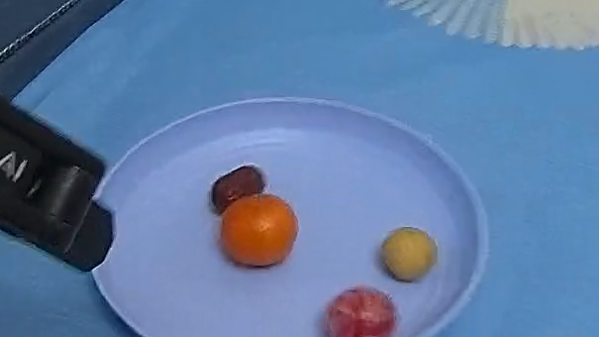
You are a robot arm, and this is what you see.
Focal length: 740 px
From the camera's view, the space between the orange @ [258, 227] and the red speckled fruit @ [362, 317] lies on which side of the orange @ [258, 227], right or left?
right
If the red speckled fruit @ [362, 317] stays put and the orange @ [258, 227] is nudged sideways toward it, is the orange @ [258, 227] nudged left or right?
right
